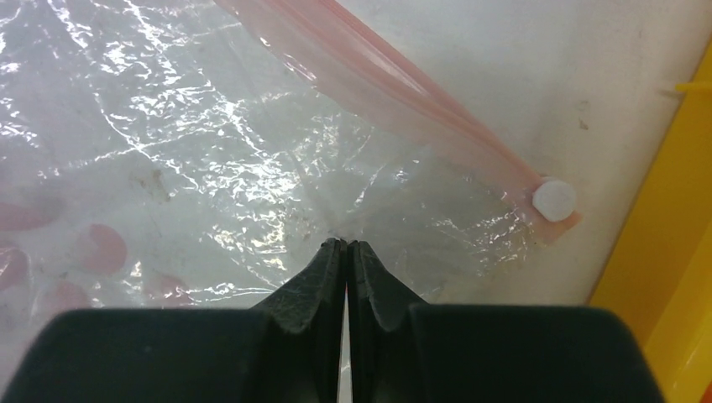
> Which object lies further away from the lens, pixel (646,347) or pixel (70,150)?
pixel (70,150)
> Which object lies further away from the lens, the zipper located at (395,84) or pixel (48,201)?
pixel (48,201)
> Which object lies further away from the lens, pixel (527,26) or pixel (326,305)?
pixel (527,26)
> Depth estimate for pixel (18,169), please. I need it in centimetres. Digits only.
17.1
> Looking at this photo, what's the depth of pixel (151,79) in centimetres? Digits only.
15.5
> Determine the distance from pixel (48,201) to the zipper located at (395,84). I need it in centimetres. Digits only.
17.3
